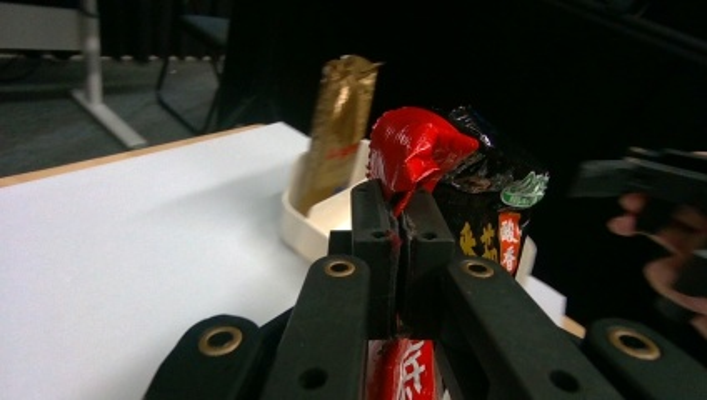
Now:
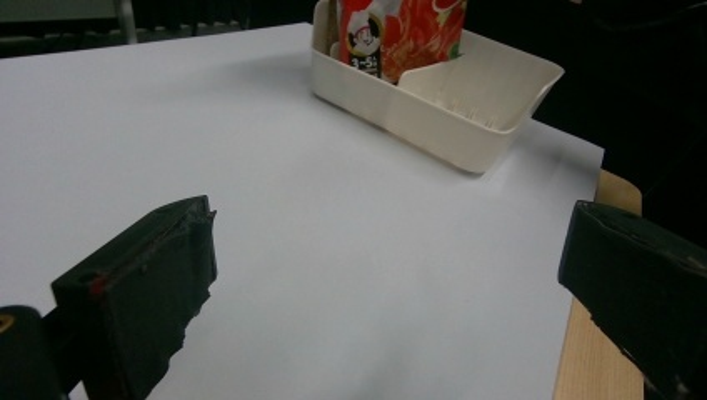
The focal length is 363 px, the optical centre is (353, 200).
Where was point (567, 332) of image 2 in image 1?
out of view
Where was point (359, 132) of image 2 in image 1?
hidden
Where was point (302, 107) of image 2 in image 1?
[269, 261]
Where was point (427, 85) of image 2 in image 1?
hidden
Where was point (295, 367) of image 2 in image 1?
out of view
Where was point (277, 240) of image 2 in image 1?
out of view
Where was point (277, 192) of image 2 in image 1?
out of view
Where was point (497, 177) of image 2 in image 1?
hidden
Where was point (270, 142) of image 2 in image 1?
hidden
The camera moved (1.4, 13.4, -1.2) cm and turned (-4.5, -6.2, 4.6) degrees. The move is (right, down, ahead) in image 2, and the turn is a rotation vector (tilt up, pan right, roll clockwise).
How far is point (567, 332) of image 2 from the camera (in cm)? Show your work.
Match in image 1: out of view, so can't triangulate
Estimated depth: about 22.2 cm
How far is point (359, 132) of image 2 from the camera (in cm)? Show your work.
Match in image 1: hidden, so can't triangulate
Estimated depth: about 36.1 cm
